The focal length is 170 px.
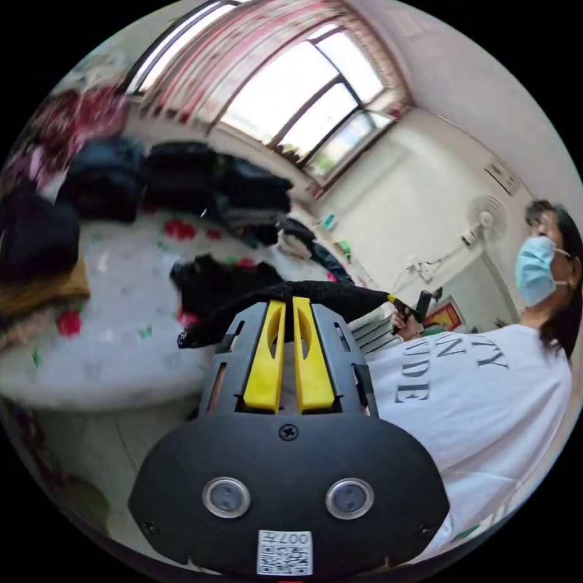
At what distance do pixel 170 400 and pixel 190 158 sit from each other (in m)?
1.00

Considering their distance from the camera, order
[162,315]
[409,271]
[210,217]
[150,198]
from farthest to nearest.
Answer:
[409,271], [210,217], [150,198], [162,315]

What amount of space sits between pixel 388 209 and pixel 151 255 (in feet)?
8.69

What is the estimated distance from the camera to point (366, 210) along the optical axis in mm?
2284

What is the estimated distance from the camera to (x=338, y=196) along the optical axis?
2.53m

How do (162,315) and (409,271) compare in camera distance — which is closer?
(162,315)

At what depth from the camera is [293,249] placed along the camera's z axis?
1286 mm

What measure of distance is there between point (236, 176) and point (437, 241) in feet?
7.66

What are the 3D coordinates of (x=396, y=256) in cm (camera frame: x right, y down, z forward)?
(140.6, -47.5, 207.8)

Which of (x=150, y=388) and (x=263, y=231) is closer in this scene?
(x=150, y=388)

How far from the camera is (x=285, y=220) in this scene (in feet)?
4.05

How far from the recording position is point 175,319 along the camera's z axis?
0.48 meters

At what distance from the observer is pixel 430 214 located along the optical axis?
5.617 ft

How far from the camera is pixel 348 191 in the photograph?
2.42 m

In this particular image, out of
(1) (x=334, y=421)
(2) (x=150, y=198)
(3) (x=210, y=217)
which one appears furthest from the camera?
(3) (x=210, y=217)

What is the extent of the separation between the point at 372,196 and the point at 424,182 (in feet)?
2.68

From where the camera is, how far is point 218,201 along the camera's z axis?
0.75m

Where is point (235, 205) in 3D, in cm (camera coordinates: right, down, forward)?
(-27.2, -42.3, 77.3)

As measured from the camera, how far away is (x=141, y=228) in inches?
22.95

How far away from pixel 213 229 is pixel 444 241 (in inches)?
98.21

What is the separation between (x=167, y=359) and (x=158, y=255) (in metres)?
0.43

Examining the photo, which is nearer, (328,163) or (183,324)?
(183,324)

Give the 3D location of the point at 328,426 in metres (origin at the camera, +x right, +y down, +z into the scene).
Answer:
(0.013, 0.046, 0.047)
